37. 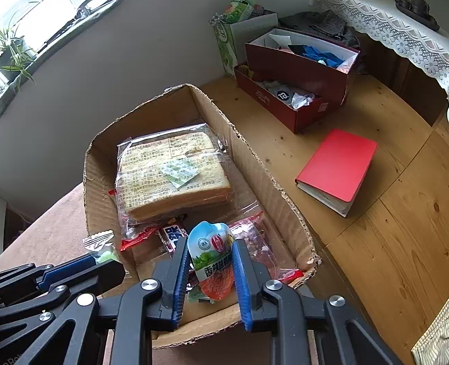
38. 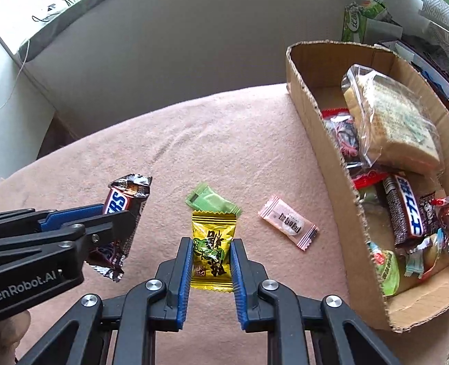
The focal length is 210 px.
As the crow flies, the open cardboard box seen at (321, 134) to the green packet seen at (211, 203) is 0.106 m.
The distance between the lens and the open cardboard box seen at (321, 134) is 0.147 m.
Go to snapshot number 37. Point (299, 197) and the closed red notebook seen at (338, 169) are 0.116 m apart.
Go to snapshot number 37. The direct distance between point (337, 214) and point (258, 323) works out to 0.454 m.
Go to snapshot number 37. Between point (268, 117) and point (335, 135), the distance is 0.211 m.
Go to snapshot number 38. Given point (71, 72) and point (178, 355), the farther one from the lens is point (71, 72).
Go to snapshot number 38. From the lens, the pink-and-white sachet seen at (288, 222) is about 0.163 m away.
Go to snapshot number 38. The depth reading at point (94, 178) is 0.217 m.
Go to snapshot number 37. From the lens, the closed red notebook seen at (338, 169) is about 0.447 m away.
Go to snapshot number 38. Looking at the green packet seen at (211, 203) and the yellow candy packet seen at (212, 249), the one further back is the green packet.
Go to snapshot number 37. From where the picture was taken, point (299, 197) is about 0.482 m away.
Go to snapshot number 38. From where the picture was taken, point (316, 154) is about 0.180 m away.
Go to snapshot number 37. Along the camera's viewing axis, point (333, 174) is 0.446 m out.
